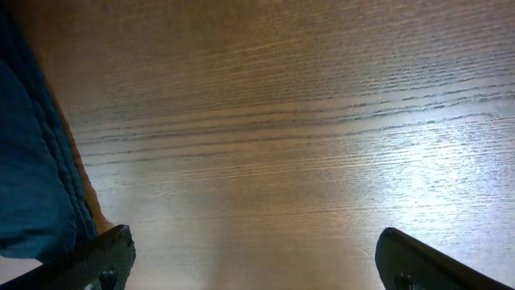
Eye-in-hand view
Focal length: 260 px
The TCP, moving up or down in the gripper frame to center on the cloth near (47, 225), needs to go 11.5 cm down.
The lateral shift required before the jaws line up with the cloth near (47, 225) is 21.5 cm left.
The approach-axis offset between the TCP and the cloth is 13.4 cm.
